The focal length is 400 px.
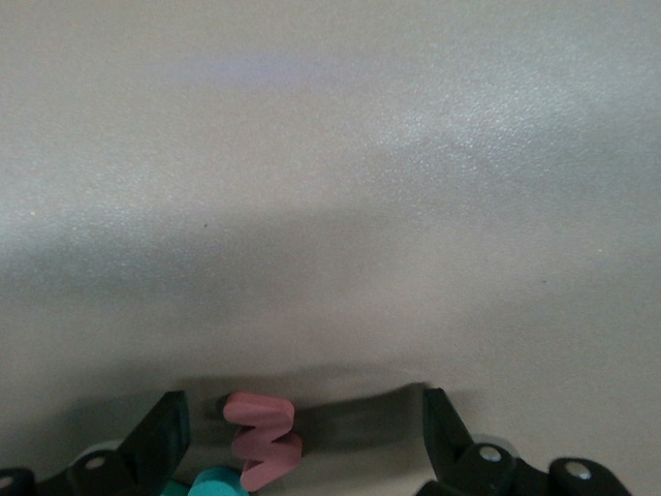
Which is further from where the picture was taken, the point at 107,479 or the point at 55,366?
the point at 55,366

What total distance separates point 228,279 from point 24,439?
0.102 m

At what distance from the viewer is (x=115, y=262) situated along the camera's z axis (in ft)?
0.467

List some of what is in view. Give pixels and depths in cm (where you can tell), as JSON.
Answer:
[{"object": "salmon-red letter", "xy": [263, 439], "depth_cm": 14.3}, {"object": "teal letter", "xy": [214, 483]}]

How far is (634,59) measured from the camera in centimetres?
13.2

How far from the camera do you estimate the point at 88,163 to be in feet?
0.451

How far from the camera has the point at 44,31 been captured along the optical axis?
13.2 cm

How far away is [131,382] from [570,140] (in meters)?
0.180

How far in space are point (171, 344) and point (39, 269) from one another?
0.054 m

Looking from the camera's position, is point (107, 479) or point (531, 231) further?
point (531, 231)

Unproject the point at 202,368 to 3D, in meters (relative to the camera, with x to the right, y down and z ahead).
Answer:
(-0.048, 0.044, 0.147)

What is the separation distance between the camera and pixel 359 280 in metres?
0.143

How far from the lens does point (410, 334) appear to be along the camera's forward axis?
14.5 centimetres

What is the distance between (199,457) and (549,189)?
16.2cm

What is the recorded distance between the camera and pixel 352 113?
13.5cm

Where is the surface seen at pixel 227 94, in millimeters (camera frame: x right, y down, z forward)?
(-36, -52, 134)

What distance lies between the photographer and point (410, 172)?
0.138 m

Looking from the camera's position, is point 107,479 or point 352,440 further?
point 352,440
